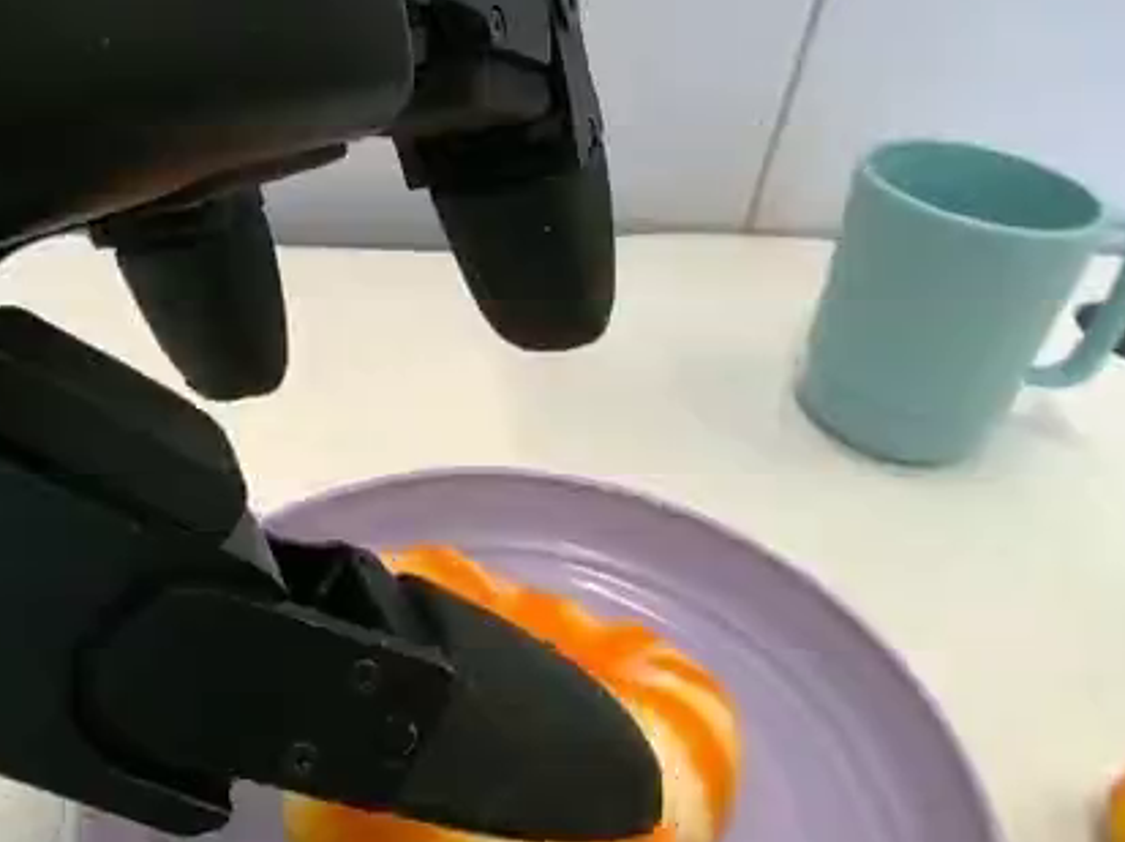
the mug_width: 103 mm
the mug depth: 330 mm
